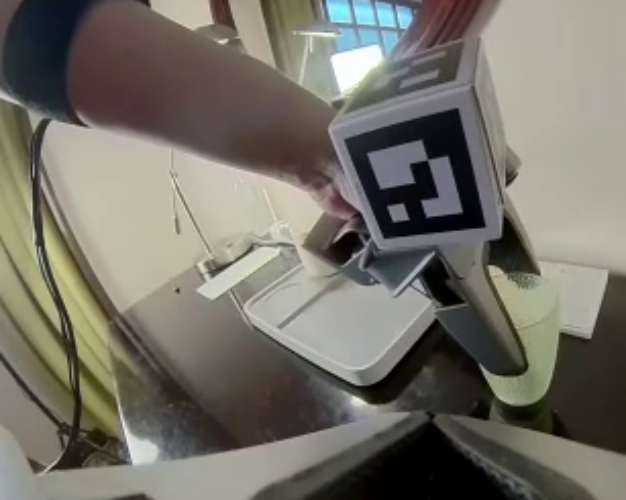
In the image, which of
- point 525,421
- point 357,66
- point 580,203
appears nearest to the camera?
point 525,421

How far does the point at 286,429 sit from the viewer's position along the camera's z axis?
31.9 cm

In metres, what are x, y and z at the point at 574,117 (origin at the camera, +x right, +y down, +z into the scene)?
(0.289, -0.164, 0.253)

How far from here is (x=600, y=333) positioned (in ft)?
0.715

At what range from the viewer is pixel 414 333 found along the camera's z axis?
338 mm

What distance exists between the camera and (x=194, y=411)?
409 mm

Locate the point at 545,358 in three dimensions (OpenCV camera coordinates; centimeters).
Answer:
(15.9, 8.0, 16.8)

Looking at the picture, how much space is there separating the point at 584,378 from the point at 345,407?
9.65 inches

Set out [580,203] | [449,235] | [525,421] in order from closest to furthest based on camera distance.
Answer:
[449,235] → [525,421] → [580,203]

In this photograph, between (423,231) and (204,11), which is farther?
(204,11)

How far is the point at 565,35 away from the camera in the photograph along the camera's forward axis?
221 millimetres

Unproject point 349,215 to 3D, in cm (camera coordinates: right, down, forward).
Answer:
(2.4, -2.3, 20.7)

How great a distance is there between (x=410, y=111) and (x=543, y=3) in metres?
0.333

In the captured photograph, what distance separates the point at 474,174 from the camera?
0.331 ft

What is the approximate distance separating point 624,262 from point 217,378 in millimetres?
598

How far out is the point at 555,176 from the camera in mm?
301

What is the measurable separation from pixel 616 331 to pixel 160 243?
1612 mm

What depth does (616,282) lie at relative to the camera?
256mm

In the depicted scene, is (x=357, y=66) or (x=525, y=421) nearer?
(x=525, y=421)

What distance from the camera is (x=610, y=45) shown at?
18.5cm

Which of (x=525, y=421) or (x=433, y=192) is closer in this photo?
(x=433, y=192)

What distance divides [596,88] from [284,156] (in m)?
0.340
